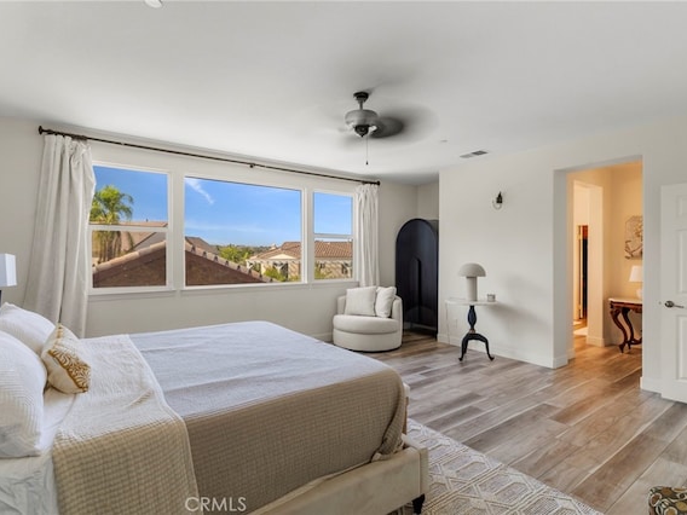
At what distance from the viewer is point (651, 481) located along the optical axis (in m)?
2.07

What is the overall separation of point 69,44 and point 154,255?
8.15 feet

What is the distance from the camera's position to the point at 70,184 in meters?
3.56

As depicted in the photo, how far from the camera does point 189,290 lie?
4367mm

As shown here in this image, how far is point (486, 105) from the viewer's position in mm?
3088

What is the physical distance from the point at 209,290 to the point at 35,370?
10.2ft

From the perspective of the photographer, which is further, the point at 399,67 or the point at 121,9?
the point at 399,67

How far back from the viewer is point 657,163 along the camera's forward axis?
3457 millimetres

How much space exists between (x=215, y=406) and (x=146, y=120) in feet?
10.1

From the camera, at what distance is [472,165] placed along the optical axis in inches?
199

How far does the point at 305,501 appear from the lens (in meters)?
1.49

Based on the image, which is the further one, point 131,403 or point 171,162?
point 171,162

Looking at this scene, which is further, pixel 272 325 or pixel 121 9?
pixel 272 325

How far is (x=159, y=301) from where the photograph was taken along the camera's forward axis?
4.17 metres

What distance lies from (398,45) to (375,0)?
0.41m

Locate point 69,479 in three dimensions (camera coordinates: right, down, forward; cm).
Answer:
(-84, 68, 111)

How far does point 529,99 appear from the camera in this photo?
9.73ft

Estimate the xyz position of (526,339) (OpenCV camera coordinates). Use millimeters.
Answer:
(2254, 1003, 4445)

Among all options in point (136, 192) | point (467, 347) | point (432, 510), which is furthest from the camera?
point (467, 347)

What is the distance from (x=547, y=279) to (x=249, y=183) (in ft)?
12.9

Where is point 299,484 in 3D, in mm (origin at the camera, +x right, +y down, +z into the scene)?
(-186, 957, 1527)

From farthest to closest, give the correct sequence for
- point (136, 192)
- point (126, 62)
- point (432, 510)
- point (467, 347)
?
point (467, 347)
point (136, 192)
point (126, 62)
point (432, 510)

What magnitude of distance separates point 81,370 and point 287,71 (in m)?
2.15
